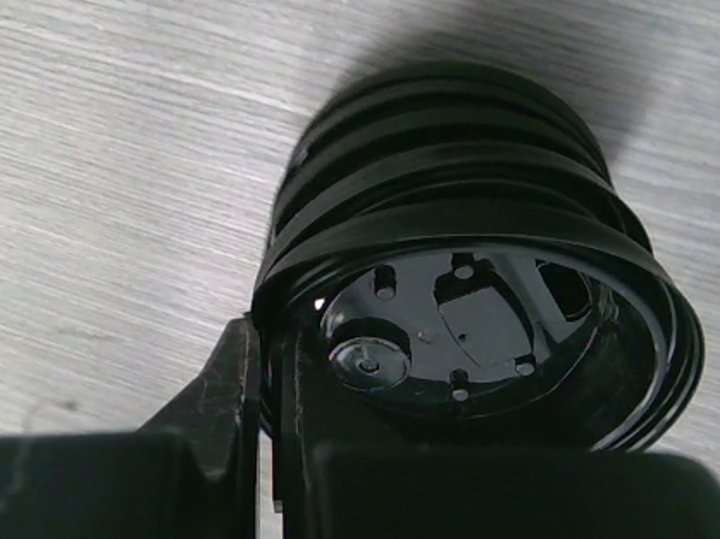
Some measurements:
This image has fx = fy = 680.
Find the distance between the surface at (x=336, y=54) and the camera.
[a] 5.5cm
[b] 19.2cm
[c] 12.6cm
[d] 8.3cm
[b] 19.2cm
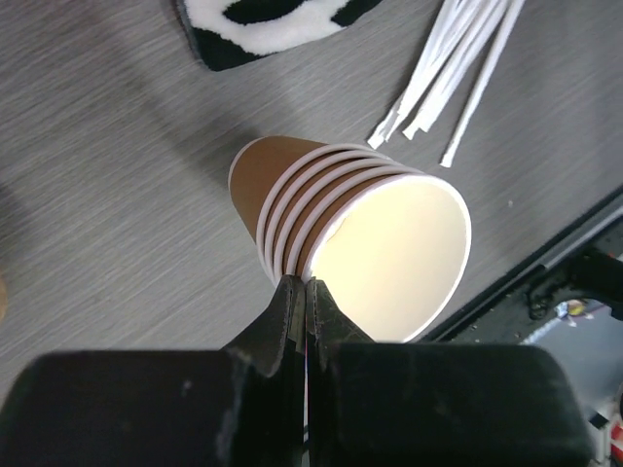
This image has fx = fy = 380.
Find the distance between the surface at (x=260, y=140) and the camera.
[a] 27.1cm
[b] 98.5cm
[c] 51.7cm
[a] 27.1cm
